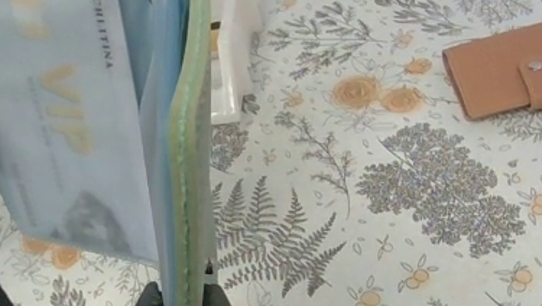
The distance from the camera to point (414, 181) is 47.7 cm.
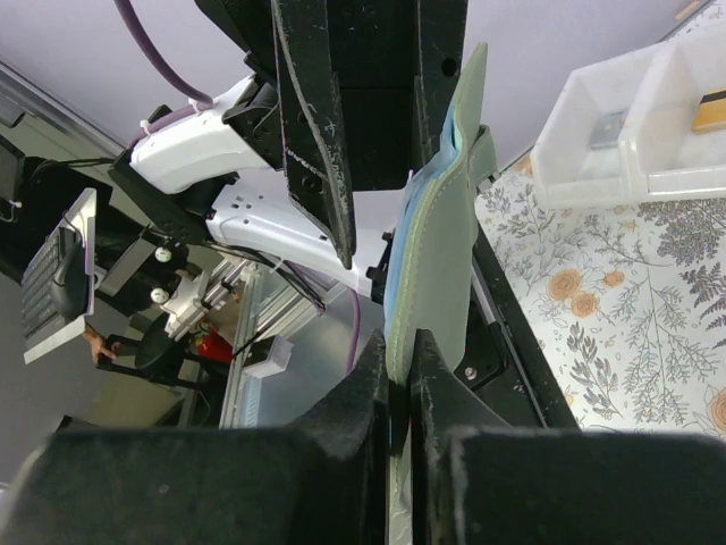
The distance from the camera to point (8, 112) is 69.6 cm.
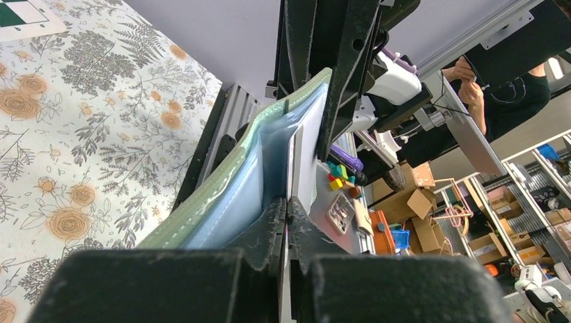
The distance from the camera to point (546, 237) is 311.8 cm.
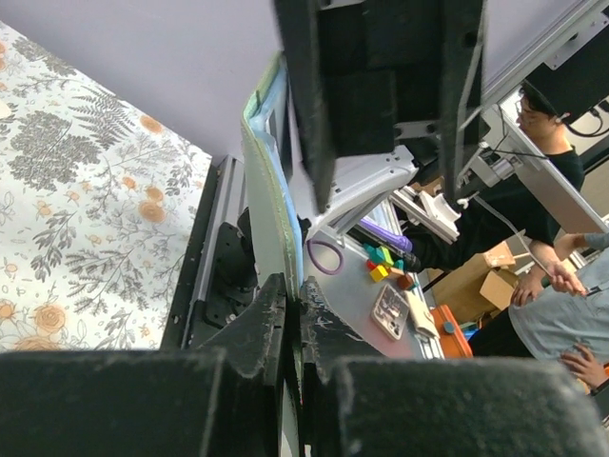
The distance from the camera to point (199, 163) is 74.0 cm.
